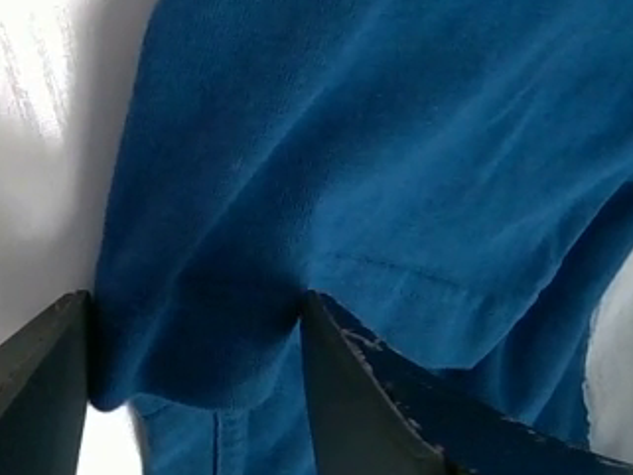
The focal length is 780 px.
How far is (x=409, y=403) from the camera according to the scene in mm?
93

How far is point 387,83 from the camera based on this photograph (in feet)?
0.505

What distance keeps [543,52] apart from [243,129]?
0.268 ft

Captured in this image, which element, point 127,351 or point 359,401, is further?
point 127,351

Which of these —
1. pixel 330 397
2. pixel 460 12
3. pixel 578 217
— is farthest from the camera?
pixel 578 217

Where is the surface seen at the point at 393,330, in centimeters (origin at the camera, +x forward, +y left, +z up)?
(19.2, -1.8, -2.2)

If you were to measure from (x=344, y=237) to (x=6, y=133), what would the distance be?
0.073 metres

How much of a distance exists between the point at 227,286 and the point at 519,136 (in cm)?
8.6

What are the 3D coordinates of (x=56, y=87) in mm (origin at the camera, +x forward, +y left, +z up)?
(126, 44, 25)

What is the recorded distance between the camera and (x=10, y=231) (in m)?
0.129

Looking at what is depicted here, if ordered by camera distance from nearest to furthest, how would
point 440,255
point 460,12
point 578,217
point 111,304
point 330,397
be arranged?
point 330,397 < point 111,304 < point 460,12 < point 440,255 < point 578,217

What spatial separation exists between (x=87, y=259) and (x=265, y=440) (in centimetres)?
7.3

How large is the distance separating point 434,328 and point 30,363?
4.77 inches

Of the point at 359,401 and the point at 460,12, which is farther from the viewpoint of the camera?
the point at 460,12

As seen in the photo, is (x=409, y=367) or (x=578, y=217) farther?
(x=578, y=217)

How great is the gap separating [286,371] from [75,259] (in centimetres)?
6.2

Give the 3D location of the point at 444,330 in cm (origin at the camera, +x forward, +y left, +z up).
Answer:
(20.4, -3.2, -2.3)

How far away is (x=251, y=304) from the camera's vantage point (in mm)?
148

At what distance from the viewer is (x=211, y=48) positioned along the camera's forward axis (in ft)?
0.428

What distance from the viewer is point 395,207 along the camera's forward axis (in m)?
0.173

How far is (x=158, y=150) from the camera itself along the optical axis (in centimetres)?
13.4

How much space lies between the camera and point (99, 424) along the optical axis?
0.517 feet

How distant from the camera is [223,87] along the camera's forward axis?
0.433ft
